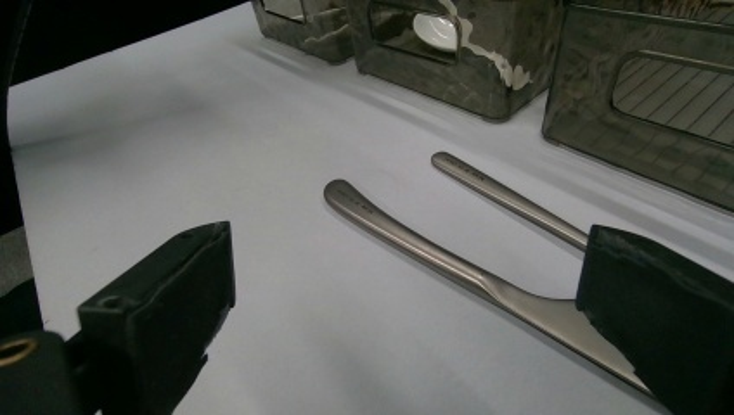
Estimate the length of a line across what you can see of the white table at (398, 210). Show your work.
True span ≈ 41.4 cm
Opposite edges: (23, 210), (721, 210)
Span in the image = 721 - 23 = 698 px
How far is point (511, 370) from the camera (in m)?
0.136
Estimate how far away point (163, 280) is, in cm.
6.1
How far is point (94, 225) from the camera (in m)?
0.238
